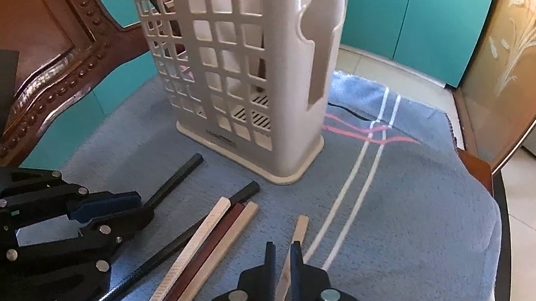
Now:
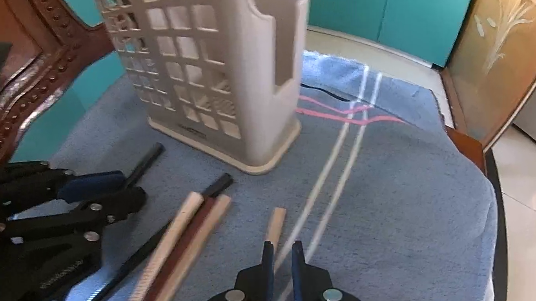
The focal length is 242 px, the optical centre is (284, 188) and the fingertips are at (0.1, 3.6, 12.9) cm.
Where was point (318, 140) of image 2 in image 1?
[340, 156]
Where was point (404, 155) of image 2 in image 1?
[417, 173]
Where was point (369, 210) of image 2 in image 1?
[384, 222]
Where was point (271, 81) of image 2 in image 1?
[306, 100]
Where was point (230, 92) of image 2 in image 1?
[269, 107]
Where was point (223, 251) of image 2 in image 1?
[247, 254]
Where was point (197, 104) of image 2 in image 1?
[232, 114]
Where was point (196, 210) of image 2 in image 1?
[223, 214]
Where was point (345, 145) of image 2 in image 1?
[364, 162]
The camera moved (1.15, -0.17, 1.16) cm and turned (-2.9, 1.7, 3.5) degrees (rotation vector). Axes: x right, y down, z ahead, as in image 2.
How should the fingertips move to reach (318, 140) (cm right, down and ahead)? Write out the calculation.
In image 1: (340, 156)
Lens distortion: too large to triangulate
Depth by eye ~ 17.7 cm
Right of the camera = (x - centre x) * depth / focal length = (318 - 284) * 17.7 / 242 = 2.5 cm
Down from the camera = (y - centre y) * depth / focal length = (140 - 188) * 17.7 / 242 = -3.5 cm
Offset = (right, down, depth) - fingertips = (2.5, -3.5, 17.7) - (0.1, 3.6, 12.9) = (2.4, -7.1, 4.8) cm
Between the fingers? no
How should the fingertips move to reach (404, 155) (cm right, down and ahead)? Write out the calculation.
In image 1: (417, 173)
Lens distortion: too large to triangulate
Depth by eye ~ 15.1 cm
Right of the camera ~ 8.3 cm
Down from the camera ~ -2.3 cm
Offset = (right, down, depth) - fingertips = (8.3, -2.3, 15.1) - (0.1, 3.6, 12.9) = (8.2, -5.9, 2.2) cm
Between the fingers? no
